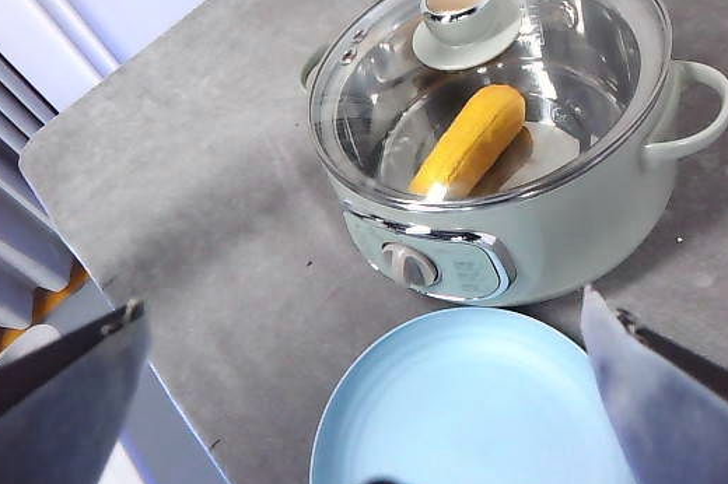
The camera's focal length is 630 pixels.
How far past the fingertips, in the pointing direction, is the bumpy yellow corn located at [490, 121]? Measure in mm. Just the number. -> 334
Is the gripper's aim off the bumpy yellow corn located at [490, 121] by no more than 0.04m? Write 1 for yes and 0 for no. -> 0
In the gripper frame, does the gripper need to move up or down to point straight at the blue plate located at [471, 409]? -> down
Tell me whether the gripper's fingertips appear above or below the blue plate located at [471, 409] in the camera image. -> above
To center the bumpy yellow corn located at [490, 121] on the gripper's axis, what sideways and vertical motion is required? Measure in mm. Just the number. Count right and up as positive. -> (87, -43)
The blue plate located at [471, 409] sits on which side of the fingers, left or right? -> right
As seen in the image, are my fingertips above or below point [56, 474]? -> above
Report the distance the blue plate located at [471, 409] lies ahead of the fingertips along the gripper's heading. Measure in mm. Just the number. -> 221
